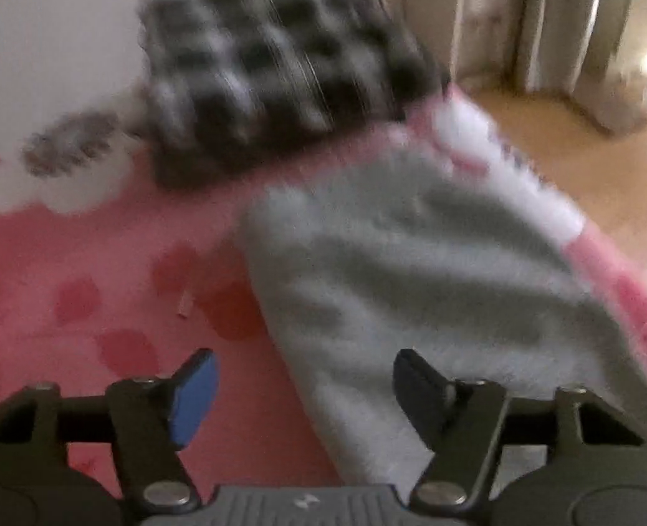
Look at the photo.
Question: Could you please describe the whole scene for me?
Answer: A gripper is held over a pink patterned cloth with a folded grey fabric item lying on it. A black and white checked fabric item rests near the top, and a light brown floor is visible at the upper right.

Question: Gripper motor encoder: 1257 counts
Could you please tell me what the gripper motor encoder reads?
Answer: The gripper motor encoder reads 1257 counts.

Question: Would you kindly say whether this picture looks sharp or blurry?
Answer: The picture looks rather blurry, with soft edges and little fine detail.

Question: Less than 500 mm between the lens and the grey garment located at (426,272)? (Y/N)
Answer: Y

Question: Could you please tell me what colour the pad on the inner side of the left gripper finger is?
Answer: The pad on the left gripper finger is blue.

